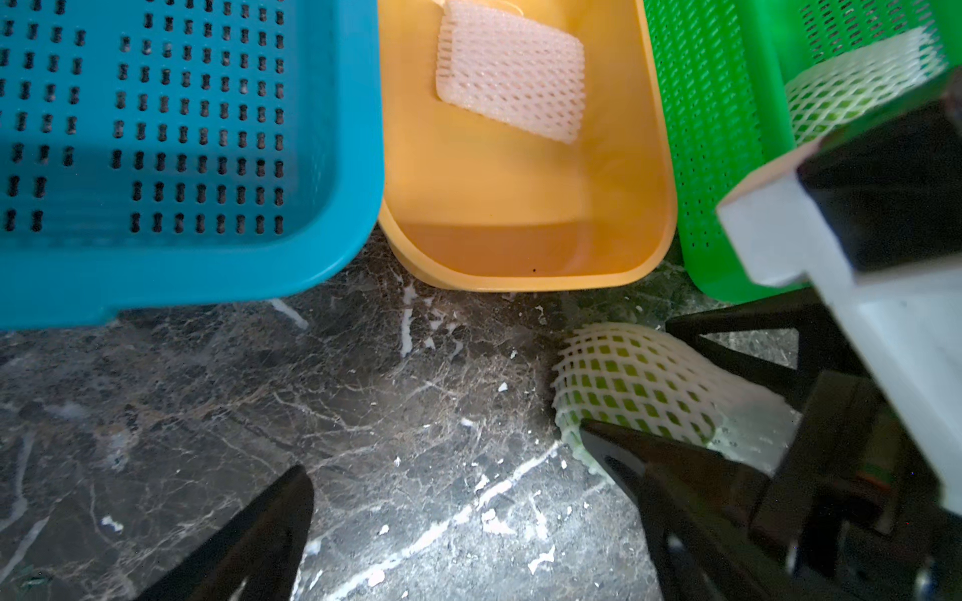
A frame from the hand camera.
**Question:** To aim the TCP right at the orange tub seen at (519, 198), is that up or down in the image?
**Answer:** up

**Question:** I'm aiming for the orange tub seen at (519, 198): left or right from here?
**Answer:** right

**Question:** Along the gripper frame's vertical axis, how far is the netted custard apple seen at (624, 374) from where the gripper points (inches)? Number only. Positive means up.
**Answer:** -1.0

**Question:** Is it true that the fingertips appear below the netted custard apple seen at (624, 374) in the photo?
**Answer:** yes

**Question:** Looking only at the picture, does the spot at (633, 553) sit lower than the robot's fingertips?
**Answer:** yes

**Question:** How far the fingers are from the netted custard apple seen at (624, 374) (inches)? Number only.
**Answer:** 4.4

